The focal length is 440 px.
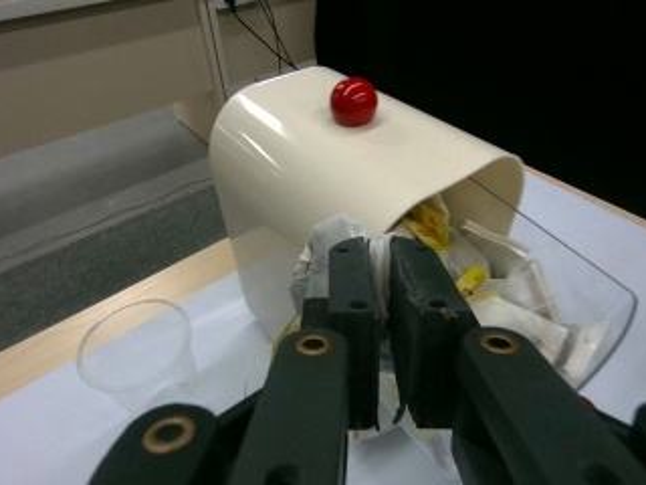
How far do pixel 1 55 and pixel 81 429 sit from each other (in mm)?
1300

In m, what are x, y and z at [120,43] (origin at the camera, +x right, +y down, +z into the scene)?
(-0.624, -0.613, 1.372)

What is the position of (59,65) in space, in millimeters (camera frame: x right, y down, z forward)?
(-772, -519, 1314)

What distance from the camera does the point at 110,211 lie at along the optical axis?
167.2 centimetres

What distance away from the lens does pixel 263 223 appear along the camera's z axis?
25.9 cm

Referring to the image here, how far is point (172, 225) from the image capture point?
62.62 inches

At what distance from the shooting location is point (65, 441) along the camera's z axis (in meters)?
0.335

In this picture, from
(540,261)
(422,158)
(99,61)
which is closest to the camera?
(422,158)

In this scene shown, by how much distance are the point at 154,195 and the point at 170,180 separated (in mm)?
101

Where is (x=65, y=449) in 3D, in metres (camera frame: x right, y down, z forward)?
(-0.190, 0.153, 0.331)

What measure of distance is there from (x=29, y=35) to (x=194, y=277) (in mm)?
1180

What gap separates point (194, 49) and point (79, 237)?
2.508ft

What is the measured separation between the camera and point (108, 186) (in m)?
1.794

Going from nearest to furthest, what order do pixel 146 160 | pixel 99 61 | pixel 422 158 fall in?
pixel 422 158 → pixel 99 61 → pixel 146 160

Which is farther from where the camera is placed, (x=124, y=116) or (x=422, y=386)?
(x=124, y=116)

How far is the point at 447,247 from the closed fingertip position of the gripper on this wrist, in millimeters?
172

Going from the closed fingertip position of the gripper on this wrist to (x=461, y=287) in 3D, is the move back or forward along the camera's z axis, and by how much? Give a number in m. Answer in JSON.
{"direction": "forward", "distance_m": 0.140}

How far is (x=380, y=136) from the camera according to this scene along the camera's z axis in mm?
224

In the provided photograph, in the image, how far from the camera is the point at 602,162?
2.761 feet

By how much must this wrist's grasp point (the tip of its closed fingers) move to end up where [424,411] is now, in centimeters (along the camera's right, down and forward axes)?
(0.5, 2.5, -3.0)

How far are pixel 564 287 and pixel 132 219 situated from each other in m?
1.625

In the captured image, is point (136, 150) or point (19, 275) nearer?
point (19, 275)

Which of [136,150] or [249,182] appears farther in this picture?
[136,150]

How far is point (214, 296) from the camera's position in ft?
1.427

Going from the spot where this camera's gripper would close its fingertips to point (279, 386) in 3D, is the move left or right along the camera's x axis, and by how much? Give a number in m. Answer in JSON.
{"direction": "left", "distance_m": 0.021}

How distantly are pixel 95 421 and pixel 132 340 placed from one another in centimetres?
8.5

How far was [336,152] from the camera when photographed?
8.55 inches
